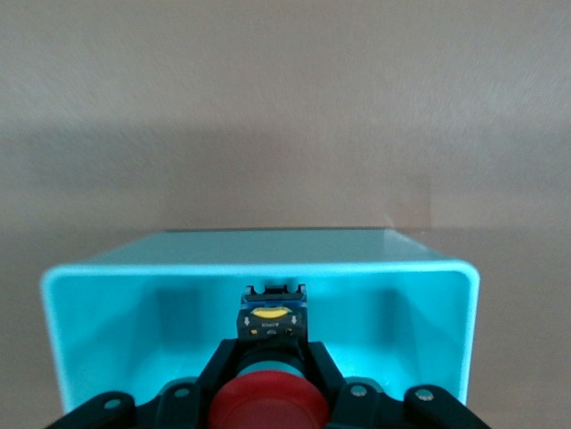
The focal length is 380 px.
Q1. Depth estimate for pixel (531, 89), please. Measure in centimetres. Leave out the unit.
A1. 18

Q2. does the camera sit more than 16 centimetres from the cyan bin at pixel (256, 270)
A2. no

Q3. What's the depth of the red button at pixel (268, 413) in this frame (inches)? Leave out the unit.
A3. 4

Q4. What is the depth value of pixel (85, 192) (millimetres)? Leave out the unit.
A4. 190

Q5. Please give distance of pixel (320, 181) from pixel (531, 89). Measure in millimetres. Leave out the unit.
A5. 110

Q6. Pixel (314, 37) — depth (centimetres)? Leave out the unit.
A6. 17

